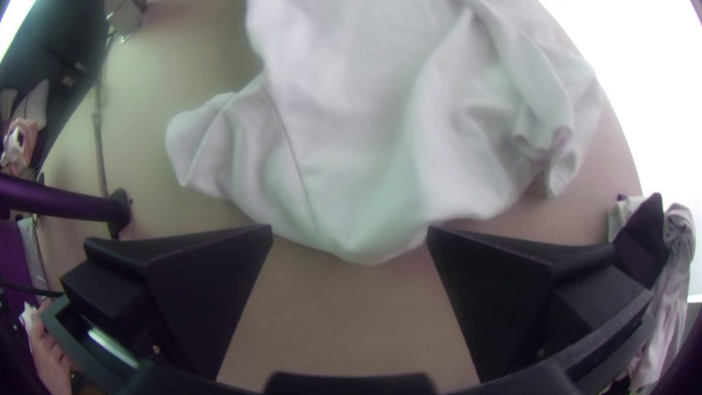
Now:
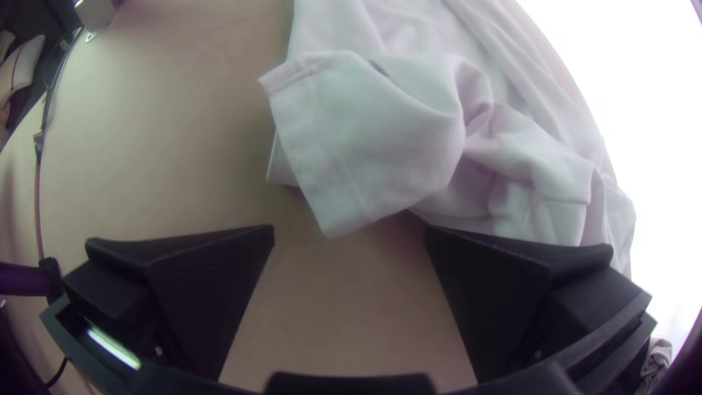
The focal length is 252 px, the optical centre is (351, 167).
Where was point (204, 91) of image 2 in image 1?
[237, 38]
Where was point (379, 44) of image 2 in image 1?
out of view
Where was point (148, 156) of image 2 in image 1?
[205, 82]
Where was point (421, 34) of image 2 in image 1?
out of view
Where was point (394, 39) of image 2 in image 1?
out of view
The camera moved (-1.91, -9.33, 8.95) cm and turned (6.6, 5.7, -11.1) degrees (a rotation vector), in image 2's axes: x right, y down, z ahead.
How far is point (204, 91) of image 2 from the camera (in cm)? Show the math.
Match in image 1: (237, 38)
Lens distortion: too large to triangulate
Depth by eye ~ 16.2 cm
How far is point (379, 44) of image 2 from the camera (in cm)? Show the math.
Match in image 1: out of view, so can't triangulate
Depth by eye ~ 17.4 cm
